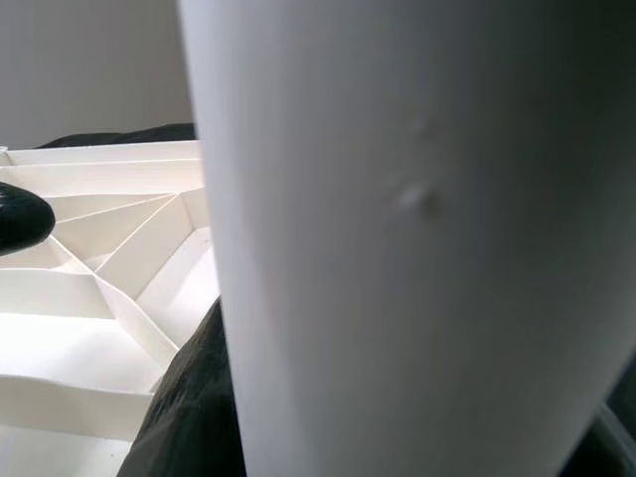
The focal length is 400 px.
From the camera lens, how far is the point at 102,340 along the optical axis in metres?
0.237

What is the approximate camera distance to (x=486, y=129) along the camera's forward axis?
0.159ft

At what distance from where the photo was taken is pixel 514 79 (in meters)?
0.047

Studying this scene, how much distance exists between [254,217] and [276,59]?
0.024 m

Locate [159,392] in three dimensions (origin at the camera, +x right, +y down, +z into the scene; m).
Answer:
(-0.028, 0.028, 0.071)

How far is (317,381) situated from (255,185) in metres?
0.032

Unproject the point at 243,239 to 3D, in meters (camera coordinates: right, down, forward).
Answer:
(-0.013, 0.001, 0.068)

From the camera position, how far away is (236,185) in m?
0.069

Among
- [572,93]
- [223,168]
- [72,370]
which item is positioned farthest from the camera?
[72,370]

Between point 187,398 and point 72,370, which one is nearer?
point 187,398

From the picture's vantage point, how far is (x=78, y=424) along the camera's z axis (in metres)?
0.194

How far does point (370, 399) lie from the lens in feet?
0.199

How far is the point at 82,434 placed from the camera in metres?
0.193

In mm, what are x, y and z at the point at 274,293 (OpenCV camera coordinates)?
(-7, 10, 64)

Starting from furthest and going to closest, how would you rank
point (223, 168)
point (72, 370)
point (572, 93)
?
point (72, 370) → point (223, 168) → point (572, 93)

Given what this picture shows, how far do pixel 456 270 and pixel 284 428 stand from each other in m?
0.037

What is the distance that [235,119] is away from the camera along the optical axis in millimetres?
64

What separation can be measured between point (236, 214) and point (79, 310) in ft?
0.762

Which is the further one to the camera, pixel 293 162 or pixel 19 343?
pixel 19 343

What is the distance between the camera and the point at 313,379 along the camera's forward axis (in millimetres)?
62

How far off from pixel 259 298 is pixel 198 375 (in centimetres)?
1.7

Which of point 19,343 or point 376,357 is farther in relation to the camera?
point 19,343
